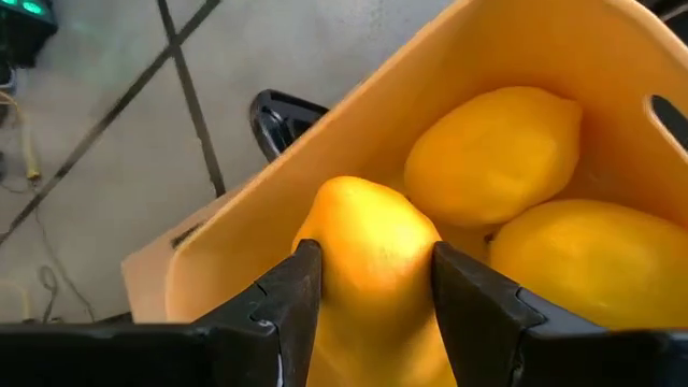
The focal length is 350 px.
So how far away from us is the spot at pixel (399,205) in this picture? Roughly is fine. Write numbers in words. eleven centimetres
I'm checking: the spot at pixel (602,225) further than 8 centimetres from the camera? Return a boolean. true
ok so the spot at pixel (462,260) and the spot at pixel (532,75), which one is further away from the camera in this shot the spot at pixel (532,75)
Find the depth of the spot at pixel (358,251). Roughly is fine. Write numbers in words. ten centimetres
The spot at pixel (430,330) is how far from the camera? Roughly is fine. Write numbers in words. ten centimetres
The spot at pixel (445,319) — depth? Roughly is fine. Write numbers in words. nine centimetres
